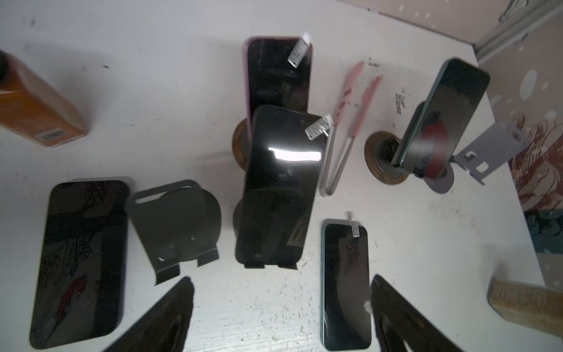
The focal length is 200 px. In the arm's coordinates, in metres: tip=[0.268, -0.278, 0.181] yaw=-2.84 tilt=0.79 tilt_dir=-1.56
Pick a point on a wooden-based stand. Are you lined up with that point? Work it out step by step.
Wooden-based stand: pixel (377, 164)
Going straight down, the gripper lands at: (246, 259)
Error right in the image ≈ 0.222 m
Error up in the image ≈ 0.127 m
Image right, in the arm's axes = (cos(yaw), sin(yaw)) = (cos(-2.84), sin(-2.84)) = (-0.955, -0.297)
Image up, in the arm's axes = (-sin(yaw), cos(yaw)) = (0.297, -0.955)
Move = error right · image right + error up · image up = 0.222 · (-0.955, -0.297) + 0.127 · (0.297, -0.955) = (-0.174, -0.187) m
New position = tip + move = (0.268, -0.278) + (-0.174, -0.187) = (0.094, -0.465) m
Distance to move = √((-0.174)² + (-0.187)²) = 0.255 m
Lined up (within 0.02 m)? 0.255 ≥ 0.02, so no
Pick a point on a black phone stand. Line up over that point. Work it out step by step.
Black phone stand: pixel (256, 265)
Going straight down, the gripper lands at: (246, 259)
Error right in the image ≈ 0.011 m
Error up in the image ≈ -0.005 m
Image right, in the arm's axes = (cos(yaw), sin(yaw)) = (cos(-2.84), sin(-2.84)) = (-0.955, -0.297)
Image up, in the arm's axes = (-sin(yaw), cos(yaw)) = (0.297, -0.955)
Move = error right · image right + error up · image up = 0.011 · (-0.955, -0.297) + (-0.005) · (0.297, -0.955) = (-0.012, 0.002) m
New position = tip + move = (0.268, -0.278) + (-0.012, 0.002) = (0.256, -0.276) m
Distance to move = √((-0.012)² + 0.002²) = 0.012 m
Lined up already (within 0.02 m)? 0.012 < 0.02, so yes
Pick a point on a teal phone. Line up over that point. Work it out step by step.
Teal phone: pixel (441, 112)
Going straight down, the gripper lands at: (246, 259)
Error right in the image ≈ 0.250 m
Error up in the image ≈ 0.170 m
Image right, in the arm's axes = (cos(yaw), sin(yaw)) = (cos(-2.84), sin(-2.84)) = (-0.955, -0.297)
Image up, in the arm's axes = (-sin(yaw), cos(yaw)) = (0.297, -0.955)
Move = error right · image right + error up · image up = 0.250 · (-0.955, -0.297) + 0.170 · (0.297, -0.955) = (-0.188, -0.237) m
New position = tip + move = (0.268, -0.278) + (-0.188, -0.237) = (0.080, -0.515) m
Distance to move = √((-0.188)² + (-0.237)²) = 0.303 m
Lined up already (within 0.02 m)? 0.303 ≥ 0.02, so no
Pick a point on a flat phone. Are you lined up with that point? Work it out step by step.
Flat phone: pixel (82, 262)
Going straight down, the gripper lands at: (246, 259)
Error right in the image ≈ -0.160 m
Error up in the image ≈ -0.003 m
Image right, in the arm's axes = (cos(yaw), sin(yaw)) = (cos(-2.84), sin(-2.84)) = (-0.955, -0.297)
Image up, in the arm's axes = (-sin(yaw), cos(yaw)) = (0.297, -0.955)
Move = error right · image right + error up · image up = -0.160 · (-0.955, -0.297) + (-0.003) · (0.297, -0.955) = (0.152, 0.050) m
New position = tip + move = (0.268, -0.278) + (0.152, 0.050) = (0.420, -0.228) m
Distance to move = √(0.152² + 0.050²) = 0.160 m
Lined up (within 0.02 m)? 0.160 ≥ 0.02, so no
